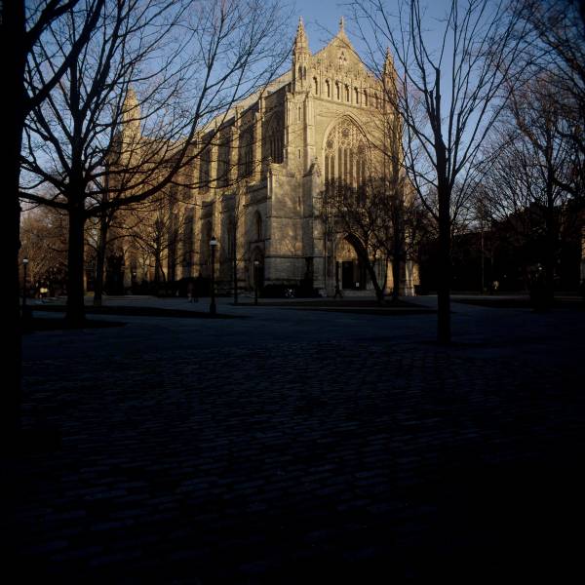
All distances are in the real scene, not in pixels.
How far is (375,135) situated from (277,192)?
10.3 m

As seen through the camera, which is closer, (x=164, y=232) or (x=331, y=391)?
(x=331, y=391)

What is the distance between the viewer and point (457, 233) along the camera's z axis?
34750 mm

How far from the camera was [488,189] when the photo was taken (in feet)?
86.7

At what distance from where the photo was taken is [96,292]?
90.4 feet

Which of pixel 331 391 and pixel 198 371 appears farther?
pixel 198 371

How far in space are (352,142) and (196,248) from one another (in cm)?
2345

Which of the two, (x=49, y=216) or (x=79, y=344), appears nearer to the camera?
(x=79, y=344)

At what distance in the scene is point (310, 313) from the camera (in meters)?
19.9

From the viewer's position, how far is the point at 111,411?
4.61m

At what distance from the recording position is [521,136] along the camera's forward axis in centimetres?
2097

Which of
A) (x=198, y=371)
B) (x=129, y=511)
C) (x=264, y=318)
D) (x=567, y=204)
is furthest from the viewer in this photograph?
(x=567, y=204)

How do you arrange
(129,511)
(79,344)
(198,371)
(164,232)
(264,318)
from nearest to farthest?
(129,511) → (198,371) → (79,344) → (264,318) → (164,232)

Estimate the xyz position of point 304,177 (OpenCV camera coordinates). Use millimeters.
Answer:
(1140, -10716, 46344)

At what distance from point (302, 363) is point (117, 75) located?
7664 millimetres

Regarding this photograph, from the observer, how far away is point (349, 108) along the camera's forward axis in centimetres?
4816

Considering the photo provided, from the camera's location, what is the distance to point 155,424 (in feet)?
13.7

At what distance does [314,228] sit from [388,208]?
18.9m

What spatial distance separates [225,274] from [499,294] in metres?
28.1

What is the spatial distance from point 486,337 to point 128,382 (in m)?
8.09

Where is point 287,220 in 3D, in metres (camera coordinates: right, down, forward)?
(-0.50, -6.72, 46.47)

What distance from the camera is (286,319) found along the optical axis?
661 inches

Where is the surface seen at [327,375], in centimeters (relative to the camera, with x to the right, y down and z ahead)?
(45, 108, 645)
